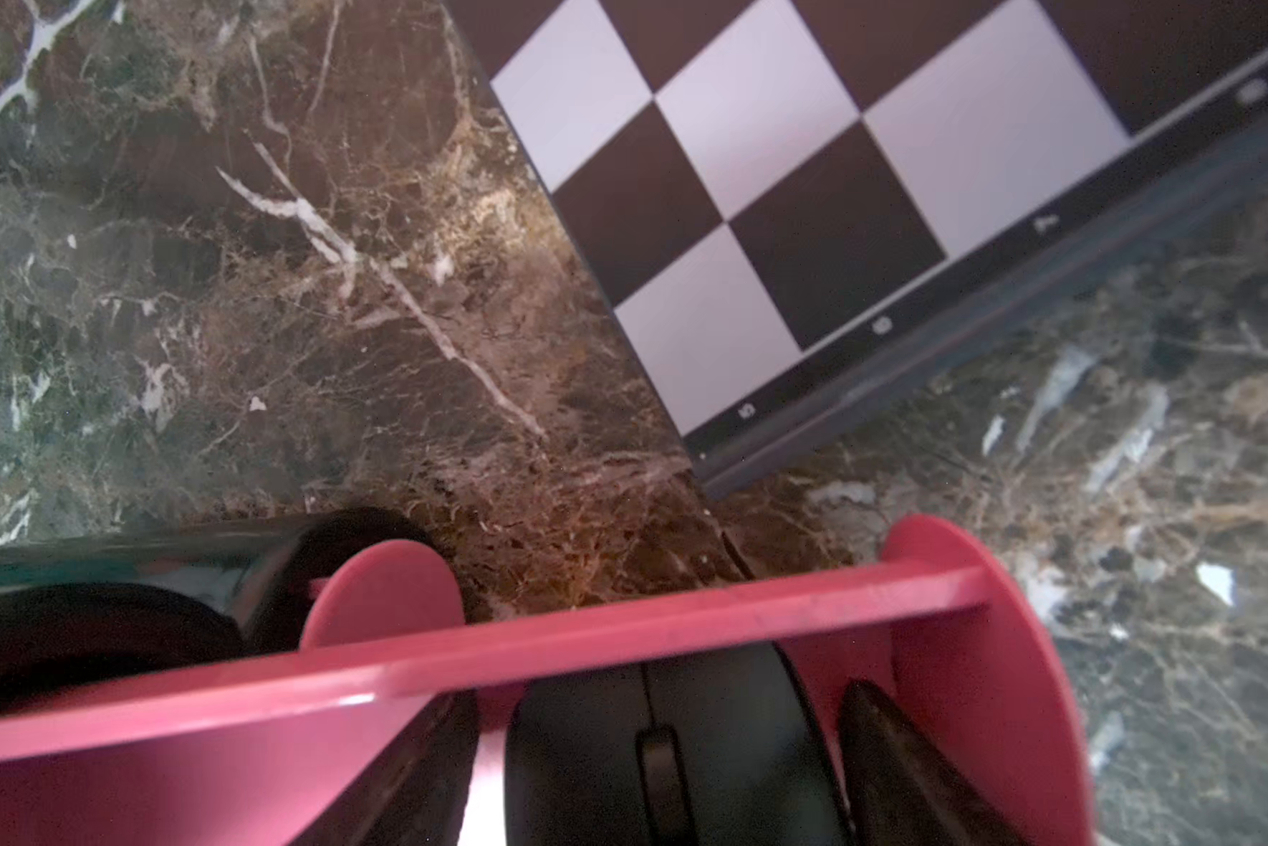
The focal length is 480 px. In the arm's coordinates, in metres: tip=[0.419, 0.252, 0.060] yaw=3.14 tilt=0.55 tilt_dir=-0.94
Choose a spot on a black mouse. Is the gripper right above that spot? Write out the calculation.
Black mouse: at (681, 768)
Where the gripper would land: (656, 703)
Gap right in the image ≈ 0.010 m
Gap up in the image ≈ 0.002 m
Image right, in the arm's axes = (cos(yaw), sin(yaw)) = (cos(3.14), sin(3.14)) = (-1.000, 0.002)
Image up, in the arm's axes = (-sin(yaw), cos(yaw)) = (-0.002, -1.000)
Move = gap right × image right + gap up × image up = 0.010 × (-1.000, 0.002) + 0.002 × (-0.002, -1.000) = (-0.010, -0.002) m
Goal = tip + move = (0.419, 0.252) + (-0.010, -0.002) = (0.409, 0.250) m
Length of the move = √((-0.010)² + (-0.002)²) = 0.010 m
Lined up (within 0.02 m)? 0.010 < 0.02, so yes
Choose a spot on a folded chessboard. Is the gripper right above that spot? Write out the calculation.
Folded chessboard: at (829, 170)
Where the gripper would land: (656, 703)
Gap right in the image ≈ 0.031 m
Gap up in the image ≈ 0.093 m
Image right, in the arm's axes = (cos(yaw), sin(yaw)) = (cos(3.14), sin(3.14)) = (-1.000, 0.002)
Image up, in the arm's axes = (-sin(yaw), cos(yaw)) = (-0.002, -1.000)
Move = gap right × image right + gap up × image up = 0.031 × (-1.000, 0.002) + 0.093 × (-0.002, -1.000) = (-0.031, -0.093) m
Goal = tip + move = (0.419, 0.252) + (-0.031, -0.093) = (0.388, 0.159) m
Length of the move = √((-0.031)² + (-0.093)²) = 0.098 m
Lined up (within 0.02 m)? 0.098 ≥ 0.02, so no
